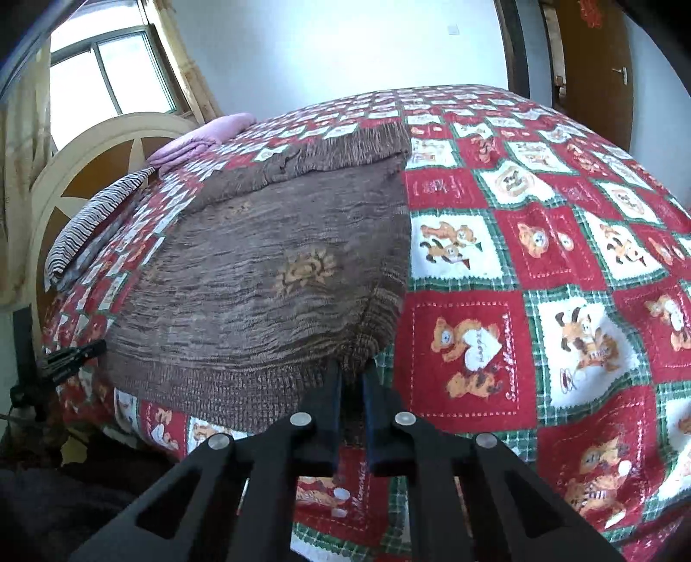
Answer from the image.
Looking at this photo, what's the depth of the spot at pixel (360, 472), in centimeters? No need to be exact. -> about 14 centimeters
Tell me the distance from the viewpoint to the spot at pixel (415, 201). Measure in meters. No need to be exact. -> about 0.26 meters
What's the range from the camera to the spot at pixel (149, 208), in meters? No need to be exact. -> about 0.67 meters
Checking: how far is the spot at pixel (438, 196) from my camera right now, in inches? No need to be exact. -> about 10 inches
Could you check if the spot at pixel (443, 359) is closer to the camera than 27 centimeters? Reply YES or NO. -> YES
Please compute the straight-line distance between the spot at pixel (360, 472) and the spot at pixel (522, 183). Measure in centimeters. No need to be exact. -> about 31 centimeters
